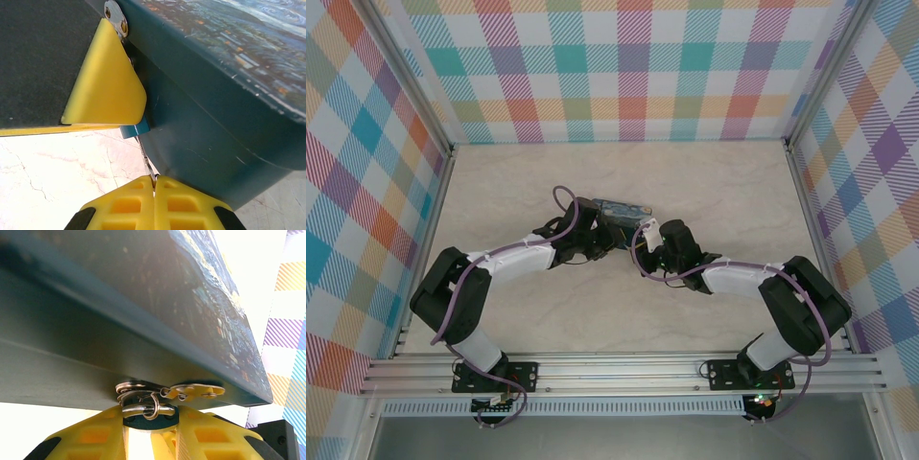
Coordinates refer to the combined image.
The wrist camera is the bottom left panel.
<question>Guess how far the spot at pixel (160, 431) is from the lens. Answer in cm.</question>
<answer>Approximately 7.9 cm.</answer>
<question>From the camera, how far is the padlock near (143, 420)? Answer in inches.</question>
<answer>The depth is 3.1 in.</answer>
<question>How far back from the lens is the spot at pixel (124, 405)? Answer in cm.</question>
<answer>It's roughly 7.8 cm from the lens.</answer>
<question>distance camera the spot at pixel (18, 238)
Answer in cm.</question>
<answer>It's roughly 2.4 cm from the lens.</answer>
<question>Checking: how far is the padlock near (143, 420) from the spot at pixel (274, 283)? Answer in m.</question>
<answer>About 0.609 m, straight-line.</answer>
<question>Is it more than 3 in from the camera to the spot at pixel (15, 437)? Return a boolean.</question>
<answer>true</answer>
